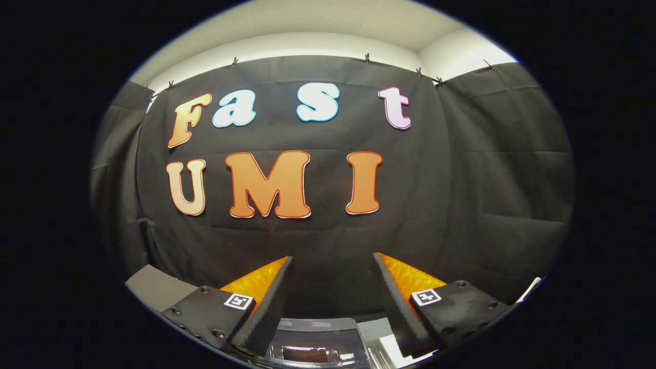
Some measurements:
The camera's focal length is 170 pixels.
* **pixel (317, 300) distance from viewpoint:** 73.2 centimeters
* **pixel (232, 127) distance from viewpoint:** 58.5 centimeters
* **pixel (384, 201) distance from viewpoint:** 75.4 centimeters
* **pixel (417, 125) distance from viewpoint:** 75.6 centimeters
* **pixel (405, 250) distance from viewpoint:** 80.4 centimeters
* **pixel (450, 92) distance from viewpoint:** 70.2 centimeters
